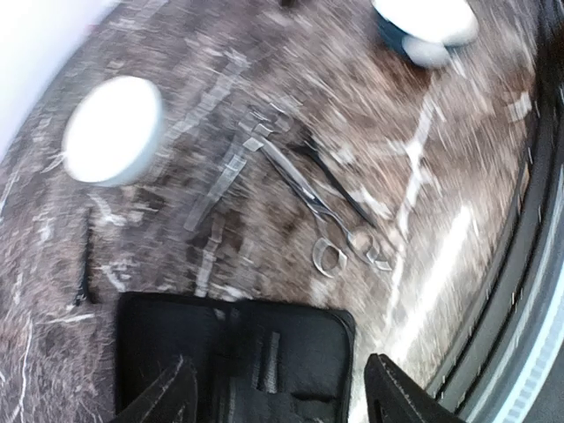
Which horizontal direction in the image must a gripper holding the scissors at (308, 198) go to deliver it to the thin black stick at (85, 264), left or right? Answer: left
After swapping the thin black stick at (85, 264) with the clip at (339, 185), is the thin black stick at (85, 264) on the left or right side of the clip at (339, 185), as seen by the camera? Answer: right
